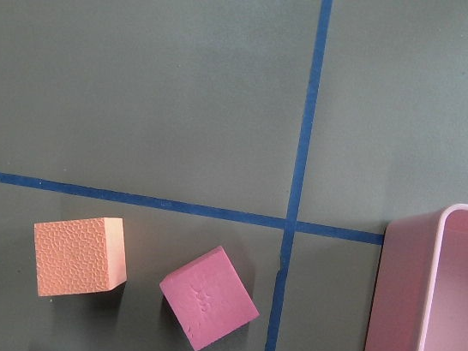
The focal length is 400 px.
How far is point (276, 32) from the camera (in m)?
0.38
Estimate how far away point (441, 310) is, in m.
0.37
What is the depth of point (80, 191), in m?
0.39
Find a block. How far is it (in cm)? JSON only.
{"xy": [207, 297], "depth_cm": 31.9}
